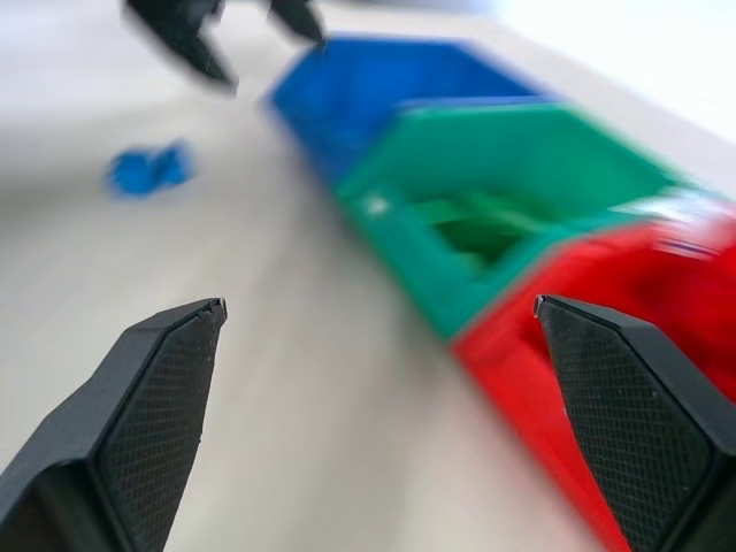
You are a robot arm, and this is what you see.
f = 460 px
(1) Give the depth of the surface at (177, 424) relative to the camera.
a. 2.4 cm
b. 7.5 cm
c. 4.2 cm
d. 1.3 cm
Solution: b. 7.5 cm
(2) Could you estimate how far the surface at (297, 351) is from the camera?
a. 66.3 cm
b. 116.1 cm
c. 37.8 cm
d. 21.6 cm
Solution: d. 21.6 cm
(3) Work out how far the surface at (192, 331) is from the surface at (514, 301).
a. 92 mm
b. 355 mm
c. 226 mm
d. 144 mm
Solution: d. 144 mm
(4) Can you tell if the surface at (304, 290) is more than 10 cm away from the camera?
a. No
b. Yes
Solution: b. Yes
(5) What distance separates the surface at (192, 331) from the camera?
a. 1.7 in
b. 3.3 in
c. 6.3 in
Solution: b. 3.3 in
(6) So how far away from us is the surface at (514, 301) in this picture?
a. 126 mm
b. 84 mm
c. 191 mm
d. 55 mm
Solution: c. 191 mm
